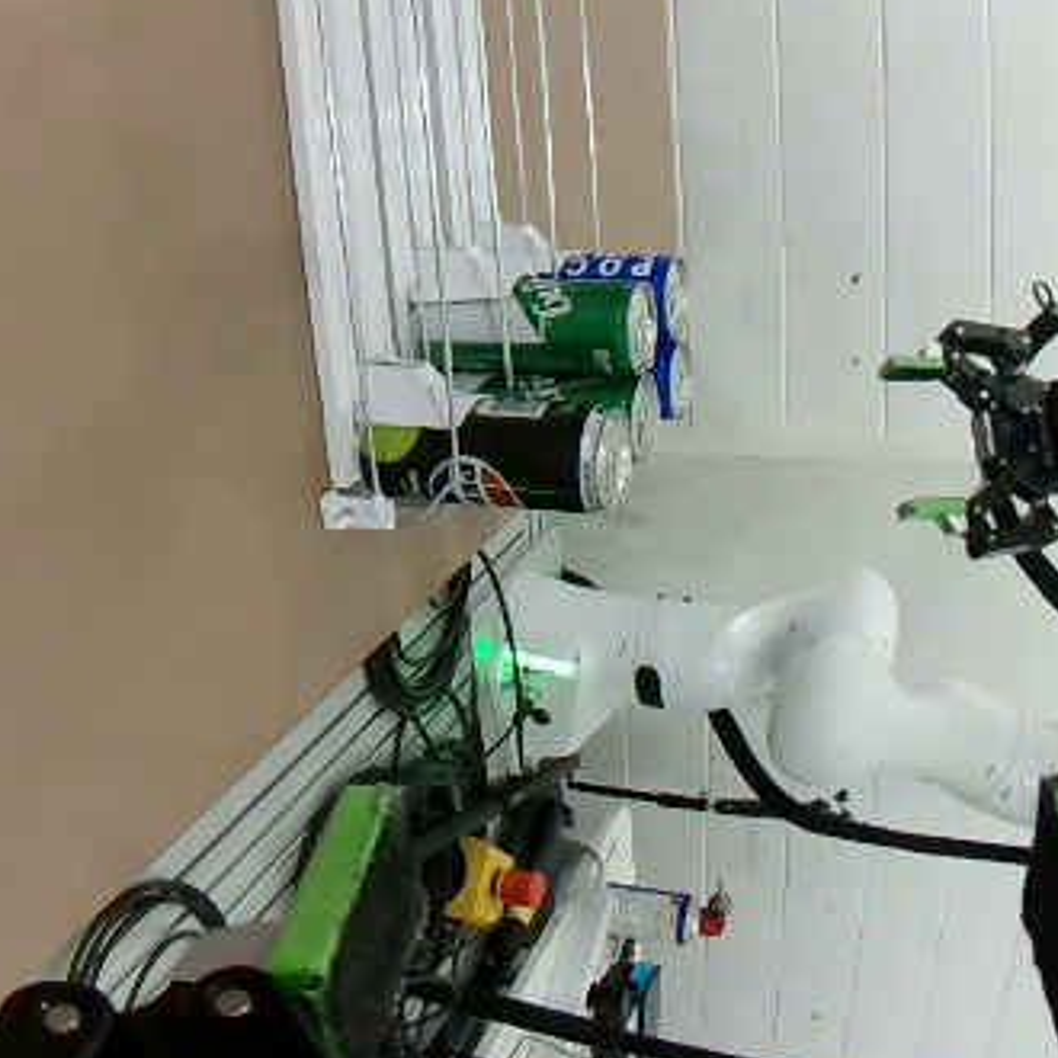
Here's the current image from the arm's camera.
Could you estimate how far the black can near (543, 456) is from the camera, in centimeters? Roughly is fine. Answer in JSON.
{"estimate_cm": 56}
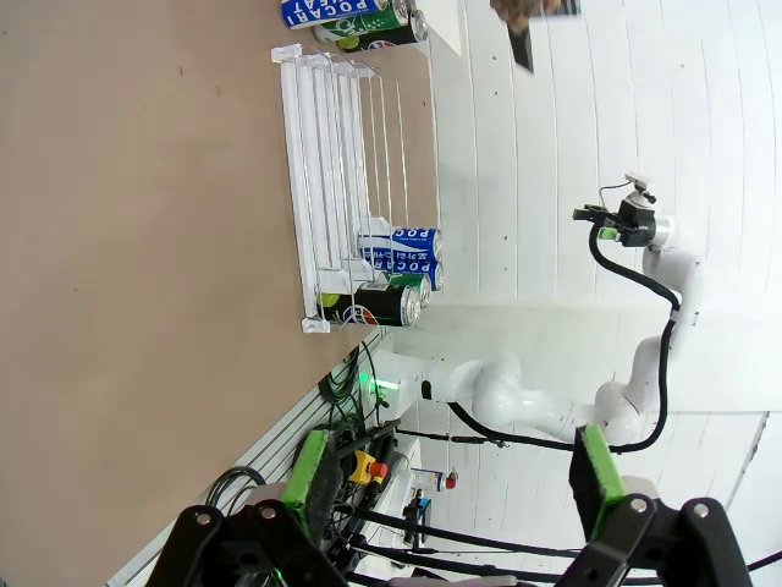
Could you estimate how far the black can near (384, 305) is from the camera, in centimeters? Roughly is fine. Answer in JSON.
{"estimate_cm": 56}
